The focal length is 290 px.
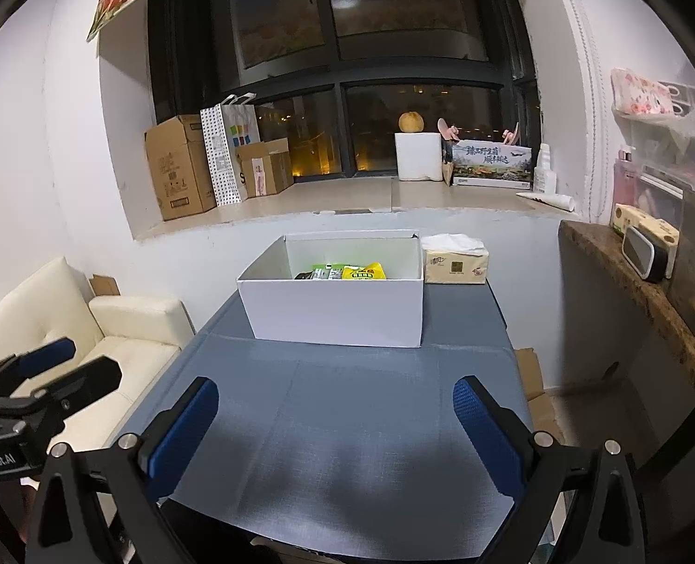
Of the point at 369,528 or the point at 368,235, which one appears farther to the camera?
the point at 368,235

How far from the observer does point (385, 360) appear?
414 mm

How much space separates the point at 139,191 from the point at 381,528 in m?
1.204

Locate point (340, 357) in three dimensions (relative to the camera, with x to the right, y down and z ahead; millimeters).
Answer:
(-11, 116, 427)

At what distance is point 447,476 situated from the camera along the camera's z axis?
24.1 cm

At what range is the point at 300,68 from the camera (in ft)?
3.231

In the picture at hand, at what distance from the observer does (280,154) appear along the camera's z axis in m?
1.032

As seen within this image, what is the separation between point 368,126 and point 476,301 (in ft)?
2.950

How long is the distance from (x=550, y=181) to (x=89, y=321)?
1.909m

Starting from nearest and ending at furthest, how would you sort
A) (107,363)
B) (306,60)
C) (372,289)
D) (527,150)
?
(107,363) < (372,289) < (527,150) < (306,60)

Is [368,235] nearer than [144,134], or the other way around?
[368,235]

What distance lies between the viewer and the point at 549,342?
0.777 meters

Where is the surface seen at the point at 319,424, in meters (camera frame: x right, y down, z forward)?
(-0.034, 0.177, 0.323)

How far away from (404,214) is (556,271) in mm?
479

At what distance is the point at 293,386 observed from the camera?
383mm

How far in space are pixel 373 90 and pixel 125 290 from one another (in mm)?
1356

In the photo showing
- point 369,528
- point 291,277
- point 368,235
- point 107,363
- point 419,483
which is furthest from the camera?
point 291,277

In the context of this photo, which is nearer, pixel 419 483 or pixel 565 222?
pixel 419 483

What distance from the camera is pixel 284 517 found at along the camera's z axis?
8.44 inches

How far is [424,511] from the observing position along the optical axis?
210 mm

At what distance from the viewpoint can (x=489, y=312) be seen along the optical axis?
0.485 metres

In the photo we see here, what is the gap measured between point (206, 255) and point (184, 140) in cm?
44.5

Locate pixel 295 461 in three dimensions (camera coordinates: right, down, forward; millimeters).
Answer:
(-57, 204, 276)
